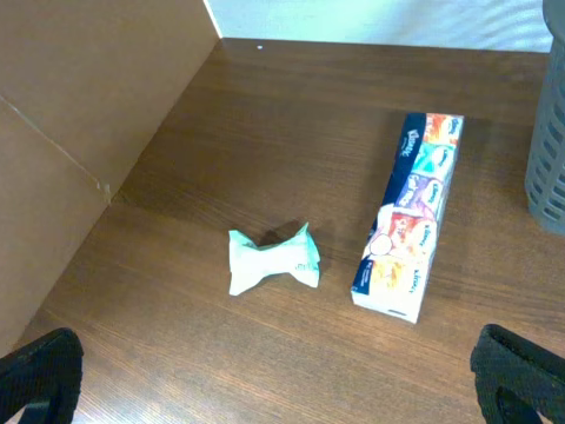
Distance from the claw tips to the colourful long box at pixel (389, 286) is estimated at 33.1 cm.
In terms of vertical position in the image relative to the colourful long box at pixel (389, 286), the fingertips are further down.
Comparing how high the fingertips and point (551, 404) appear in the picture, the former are higher.
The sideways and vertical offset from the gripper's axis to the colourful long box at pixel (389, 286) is 10.6 cm to the right and 17.6 cm down.
